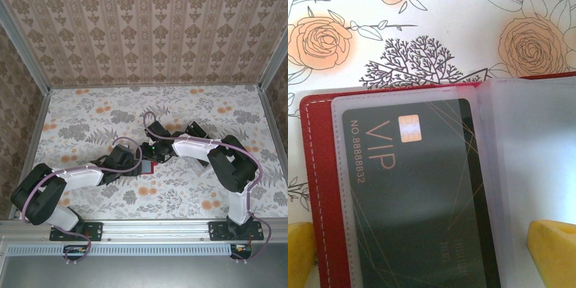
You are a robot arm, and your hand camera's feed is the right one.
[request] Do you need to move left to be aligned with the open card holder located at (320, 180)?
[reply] yep
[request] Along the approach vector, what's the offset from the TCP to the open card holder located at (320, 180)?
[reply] 0.006 meters
